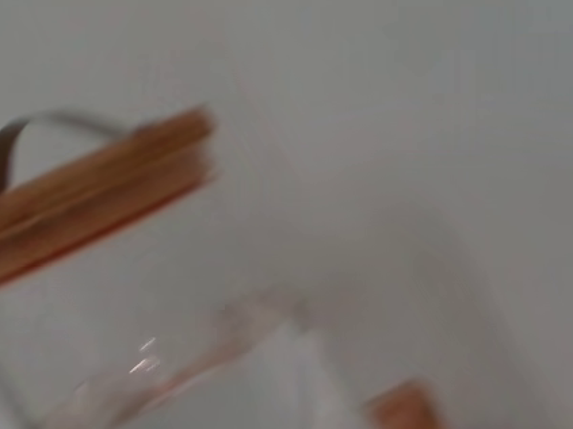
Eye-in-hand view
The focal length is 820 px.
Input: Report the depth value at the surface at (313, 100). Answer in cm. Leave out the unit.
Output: 53.9
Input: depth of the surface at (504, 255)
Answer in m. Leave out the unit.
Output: 0.522
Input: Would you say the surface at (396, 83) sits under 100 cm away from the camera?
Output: Yes
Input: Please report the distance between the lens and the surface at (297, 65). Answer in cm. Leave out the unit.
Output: 53.4
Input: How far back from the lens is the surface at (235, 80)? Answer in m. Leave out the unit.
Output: 0.562
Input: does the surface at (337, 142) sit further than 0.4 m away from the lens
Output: Yes
